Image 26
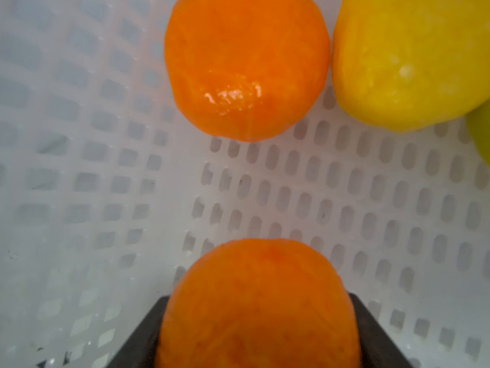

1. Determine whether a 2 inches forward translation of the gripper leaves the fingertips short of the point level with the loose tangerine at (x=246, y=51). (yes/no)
no
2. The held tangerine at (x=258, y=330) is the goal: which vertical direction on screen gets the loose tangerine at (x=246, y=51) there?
down
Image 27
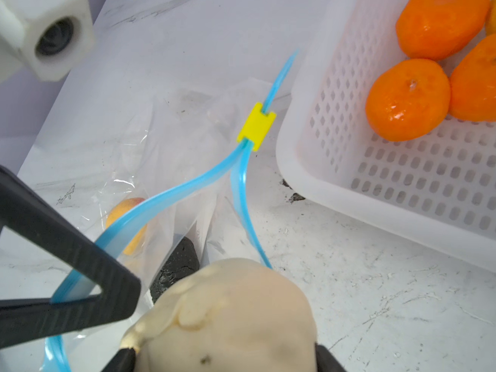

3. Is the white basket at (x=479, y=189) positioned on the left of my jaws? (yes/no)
no
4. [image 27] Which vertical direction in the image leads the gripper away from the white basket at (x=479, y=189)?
down
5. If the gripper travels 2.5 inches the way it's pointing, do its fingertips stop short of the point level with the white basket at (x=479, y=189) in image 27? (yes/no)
yes
